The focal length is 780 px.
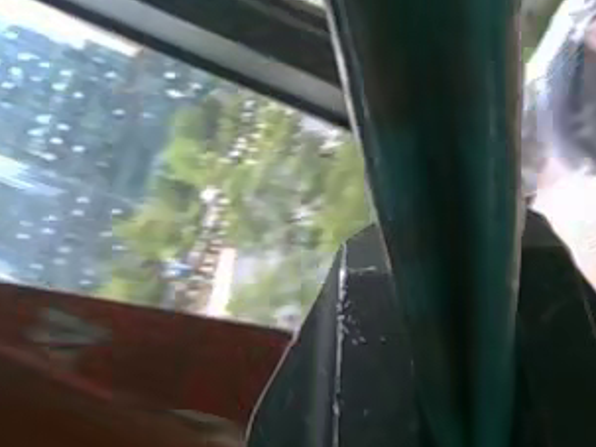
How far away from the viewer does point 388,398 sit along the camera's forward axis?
0.203ft

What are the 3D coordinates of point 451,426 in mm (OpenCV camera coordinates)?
(12, 16, 61)

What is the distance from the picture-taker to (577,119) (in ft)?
1.404

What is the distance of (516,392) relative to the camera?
0.204 ft

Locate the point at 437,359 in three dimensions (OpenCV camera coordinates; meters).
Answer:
(0.011, 0.010, 0.059)

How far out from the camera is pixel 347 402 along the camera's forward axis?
0.062 m

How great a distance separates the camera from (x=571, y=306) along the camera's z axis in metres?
0.069

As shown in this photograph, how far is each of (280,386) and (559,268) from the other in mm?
29

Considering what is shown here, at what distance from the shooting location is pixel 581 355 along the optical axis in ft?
0.212

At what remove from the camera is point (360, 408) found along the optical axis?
61 mm

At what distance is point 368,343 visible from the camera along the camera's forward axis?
0.066 m

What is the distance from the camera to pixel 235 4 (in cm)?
91.0

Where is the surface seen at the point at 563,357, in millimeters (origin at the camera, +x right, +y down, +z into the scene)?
(22, 11, 64)

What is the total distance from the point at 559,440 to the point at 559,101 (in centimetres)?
41.0
